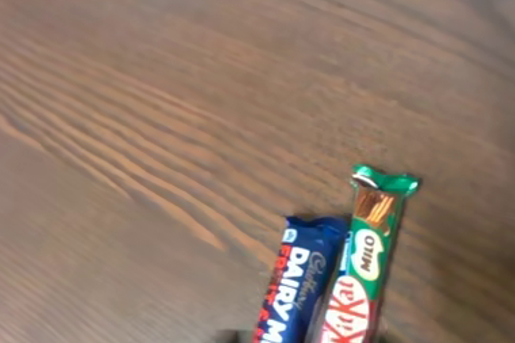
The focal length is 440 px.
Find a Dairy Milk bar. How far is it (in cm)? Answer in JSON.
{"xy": [283, 326], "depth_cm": 23.4}
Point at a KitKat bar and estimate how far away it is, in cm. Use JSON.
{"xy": [357, 297], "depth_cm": 23.8}
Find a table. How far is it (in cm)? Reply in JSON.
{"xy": [71, 156], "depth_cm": 31.2}
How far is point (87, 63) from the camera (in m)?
0.341
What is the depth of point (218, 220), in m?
0.283
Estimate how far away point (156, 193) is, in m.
0.295
